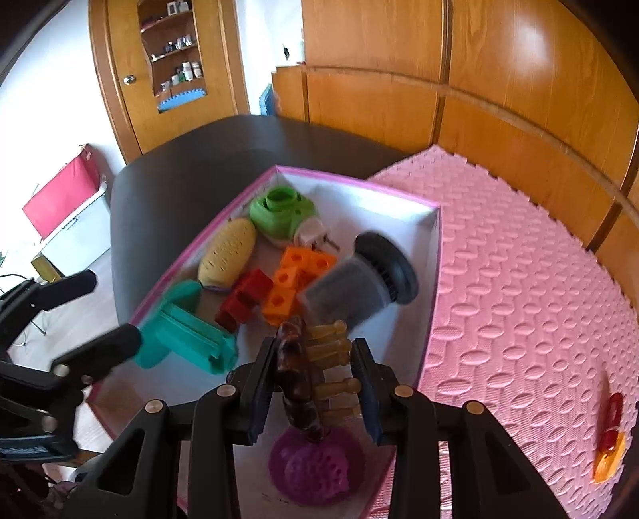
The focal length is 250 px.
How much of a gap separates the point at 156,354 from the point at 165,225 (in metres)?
0.249

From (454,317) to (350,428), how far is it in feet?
0.393

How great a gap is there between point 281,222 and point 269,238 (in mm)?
22

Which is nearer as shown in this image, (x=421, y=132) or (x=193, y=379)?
(x=193, y=379)

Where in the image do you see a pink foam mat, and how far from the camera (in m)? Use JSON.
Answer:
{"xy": [519, 288], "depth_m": 0.189}

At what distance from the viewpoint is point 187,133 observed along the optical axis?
0.683 metres

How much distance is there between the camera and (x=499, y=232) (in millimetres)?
237

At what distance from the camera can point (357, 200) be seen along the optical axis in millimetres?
247

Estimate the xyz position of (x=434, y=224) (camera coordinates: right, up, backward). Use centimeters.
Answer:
(11.9, 5.3, -21.8)

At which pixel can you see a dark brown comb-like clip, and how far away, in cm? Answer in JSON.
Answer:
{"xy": [298, 375], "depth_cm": 8.9}

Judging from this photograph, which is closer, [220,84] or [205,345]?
[205,345]

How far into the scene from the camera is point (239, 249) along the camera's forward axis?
0.187m

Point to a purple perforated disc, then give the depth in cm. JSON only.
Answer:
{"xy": [316, 467], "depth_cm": 8.9}

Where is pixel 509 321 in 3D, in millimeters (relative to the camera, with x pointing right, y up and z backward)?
(177, -39, -169)

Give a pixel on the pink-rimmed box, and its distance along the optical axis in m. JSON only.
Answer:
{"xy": [433, 256], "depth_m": 0.186}

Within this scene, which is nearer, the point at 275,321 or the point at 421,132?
the point at 275,321

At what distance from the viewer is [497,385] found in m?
0.137

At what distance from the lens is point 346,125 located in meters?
0.530

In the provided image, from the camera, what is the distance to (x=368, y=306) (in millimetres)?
137

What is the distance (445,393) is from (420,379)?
0.047 m

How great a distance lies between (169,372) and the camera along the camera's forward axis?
5.86 inches
